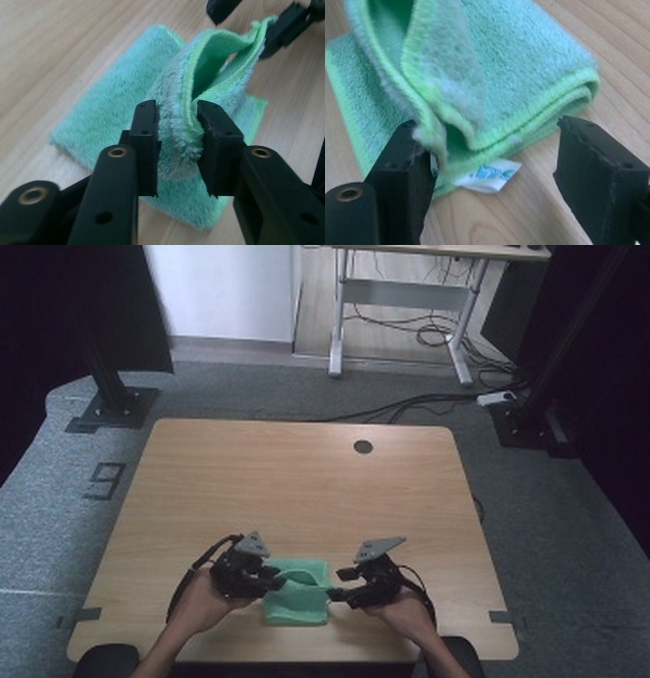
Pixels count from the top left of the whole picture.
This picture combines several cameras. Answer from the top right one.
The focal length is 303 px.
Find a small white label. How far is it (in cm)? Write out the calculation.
Pixel: (489, 177)
Opposite edges: (470, 189), (520, 164)
Size in pixels = √((520 − 470)² + (189 − 164)²) = 56 px
Actual size ≈ 2.6 cm
Distance = focal length × actual size / size in pixels = 303 × 2.6 / 56 = 14.1 cm
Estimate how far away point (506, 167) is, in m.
0.140
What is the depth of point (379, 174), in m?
0.070
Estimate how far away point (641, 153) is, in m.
0.134
